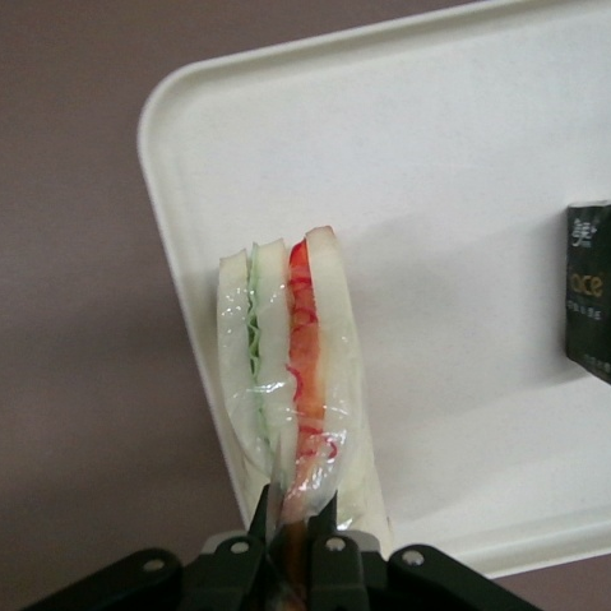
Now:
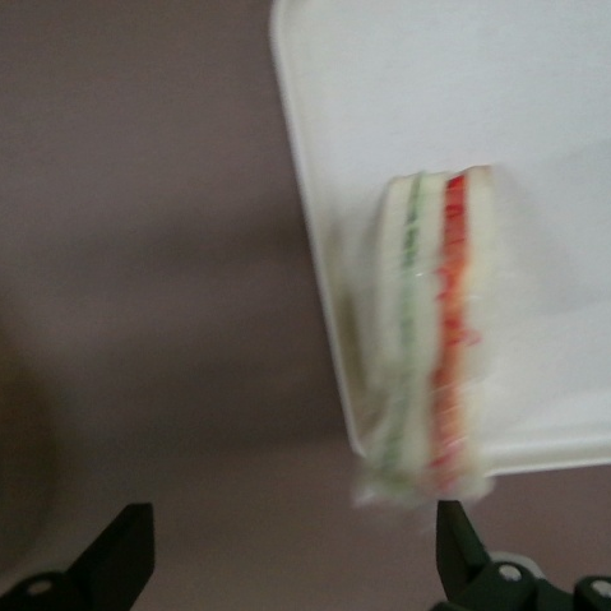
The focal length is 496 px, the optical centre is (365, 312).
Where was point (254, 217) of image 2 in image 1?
[135, 332]
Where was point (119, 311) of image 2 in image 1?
out of view
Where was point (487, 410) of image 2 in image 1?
[406, 520]
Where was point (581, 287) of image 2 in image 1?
[485, 382]
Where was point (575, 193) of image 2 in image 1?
[467, 288]
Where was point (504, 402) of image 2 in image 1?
[423, 510]
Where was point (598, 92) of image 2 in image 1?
[475, 191]
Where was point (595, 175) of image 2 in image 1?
[483, 270]
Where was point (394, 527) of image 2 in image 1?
out of view
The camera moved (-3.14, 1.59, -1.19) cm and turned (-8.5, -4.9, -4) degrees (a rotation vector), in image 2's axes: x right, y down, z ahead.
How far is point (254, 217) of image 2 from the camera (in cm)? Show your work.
Same point in image 1: (135, 332)
Lens distortion: small
Without the rotation = (135, 332) rotated by (8.5, 4.9, 4) degrees = (185, 245)
Shift in x = 185 - 254 = -69 px
Pixels from centre = 185 - 365 = -180 px
Depth = (focal length × move right - pixels from centre × move ahead) / shift = (496 × (-3.14) - (-180) × (-1.19)) / (-69) = (-1557.44 - 214.2) / (-69) = -1771.64 / (-69) = 25.7 cm
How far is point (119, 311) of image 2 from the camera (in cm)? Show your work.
Same point in image 1: out of view, so can't triangulate
Depth by eye ≈ 27.8 cm
